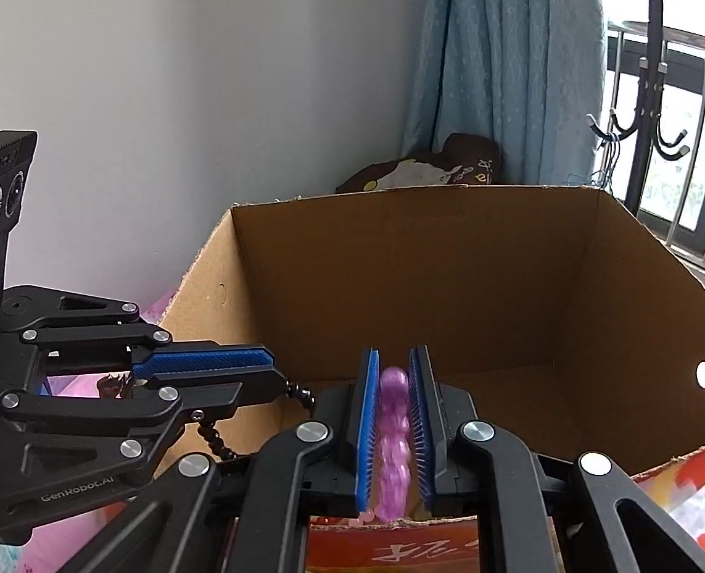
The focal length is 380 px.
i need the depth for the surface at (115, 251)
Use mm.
777 mm
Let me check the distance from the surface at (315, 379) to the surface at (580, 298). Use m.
0.283 m
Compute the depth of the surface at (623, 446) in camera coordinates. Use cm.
22.6 cm
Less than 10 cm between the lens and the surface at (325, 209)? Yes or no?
no
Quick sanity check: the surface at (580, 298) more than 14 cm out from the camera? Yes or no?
yes
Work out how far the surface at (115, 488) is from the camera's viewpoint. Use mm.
86 mm
